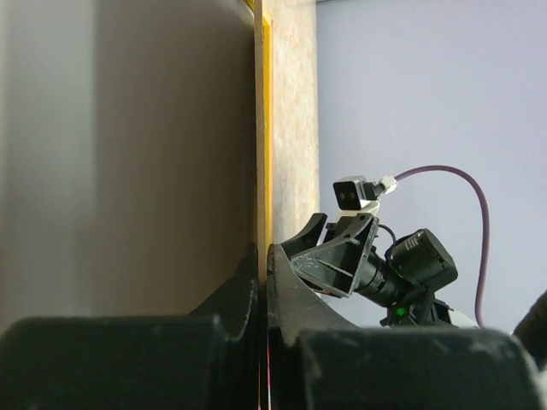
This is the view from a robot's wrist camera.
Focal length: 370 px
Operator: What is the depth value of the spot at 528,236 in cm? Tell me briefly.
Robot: Looks like 77.6 cm.
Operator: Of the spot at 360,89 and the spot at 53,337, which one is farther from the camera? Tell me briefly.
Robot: Looks like the spot at 360,89.
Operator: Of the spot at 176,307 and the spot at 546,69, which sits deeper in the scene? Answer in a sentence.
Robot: That would be the spot at 546,69.
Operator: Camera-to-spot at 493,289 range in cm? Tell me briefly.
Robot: Depth: 80.4 cm.
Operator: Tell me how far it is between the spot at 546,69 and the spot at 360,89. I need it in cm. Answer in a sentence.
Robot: I'd say 36.5 cm.
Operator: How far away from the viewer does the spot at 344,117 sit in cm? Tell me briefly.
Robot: 86.2 cm or so.
